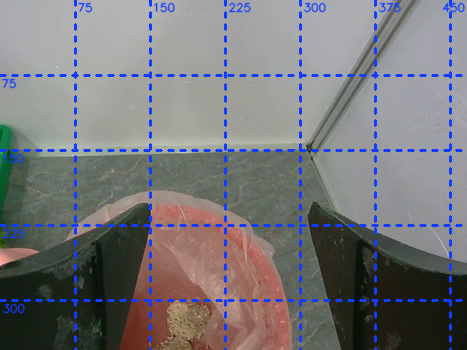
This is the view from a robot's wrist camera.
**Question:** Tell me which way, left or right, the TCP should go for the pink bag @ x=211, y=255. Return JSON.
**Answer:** {"answer": "left"}

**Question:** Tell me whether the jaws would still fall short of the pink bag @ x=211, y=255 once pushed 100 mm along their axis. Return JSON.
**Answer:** {"answer": false}

